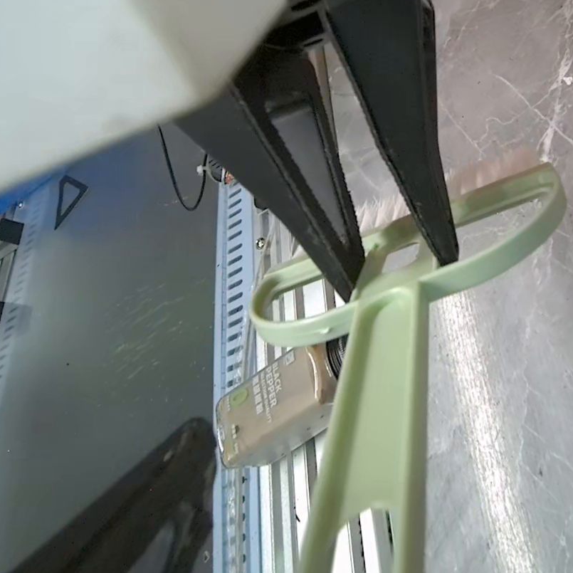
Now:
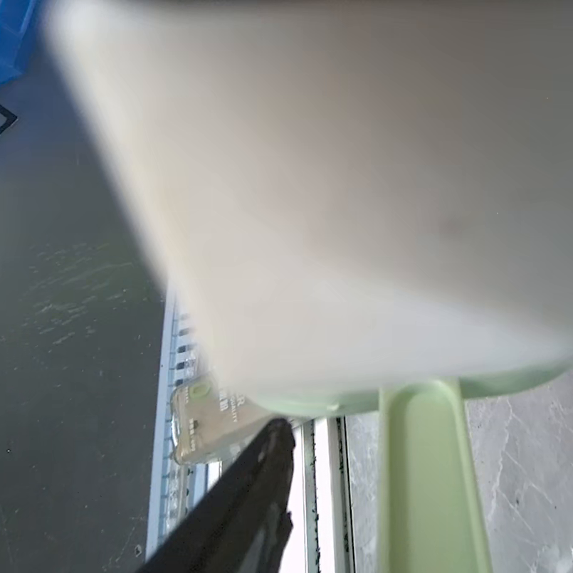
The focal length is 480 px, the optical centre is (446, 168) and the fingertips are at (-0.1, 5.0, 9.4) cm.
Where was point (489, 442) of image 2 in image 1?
[508, 417]
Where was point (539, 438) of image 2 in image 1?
[556, 407]
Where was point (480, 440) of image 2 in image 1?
[500, 416]
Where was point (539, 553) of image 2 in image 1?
[567, 522]
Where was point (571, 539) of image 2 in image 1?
out of view
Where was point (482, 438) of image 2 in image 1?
[501, 415]
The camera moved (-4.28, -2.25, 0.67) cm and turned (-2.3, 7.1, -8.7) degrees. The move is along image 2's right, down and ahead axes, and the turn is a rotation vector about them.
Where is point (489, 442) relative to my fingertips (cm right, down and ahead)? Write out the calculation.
In image 1: (508, 417)
Lens distortion: small
Without the rotation = (508, 417) rotated by (2.3, -7.1, 8.7) degrees = (412, 394)
Parallax in x = 412 - 489 = -77 px
Pixels from centre = 412 - 446 = -34 px
Depth = (focal length × move right - pixels from centre × move ahead) / parallax = (480 × (-4.28) - (-34) × 0.67) / (-77) = (-2054.4 - (-22.78)) / (-77) = -2031.62 / (-77) = 26.4 cm
Right of the camera ≈ 2.4 cm
Down from the camera ≈ 14.1 cm
From the fingertips = (right, down, depth) - fingertips = (2.4, 14.1, 26.4) - (-0.1, 5.0, 9.4) = (2.5, 9.1, 17.0) cm
Between the fingers? no
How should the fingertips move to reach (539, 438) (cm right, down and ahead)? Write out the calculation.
In image 1: (556, 407)
Lens distortion: small
Without the rotation = (556, 407) rotated by (2.3, -7.1, 8.7) degrees = (459, 389)
Parallax in x = 459 - 539 = -80 px
Pixels from centre = 459 - 446 = 13 px
Depth = (focal length × move right - pixels from centre × move ahead) / parallax = (480 × (-4.28) - 13 × 0.67) / (-80) = (-2054.4 - 8.71) / (-80) = -2063.11 / (-80) = 25.8 cm
Right of the camera ≈ 5.0 cm
Down from the camera ≈ 13.7 cm
From the fingertips = (right, down, depth) - fingertips = (5.0, 13.7, 25.8) - (-0.1, 5.0, 9.4) = (5.1, 8.7, 16.4) cm
Between the fingers? no
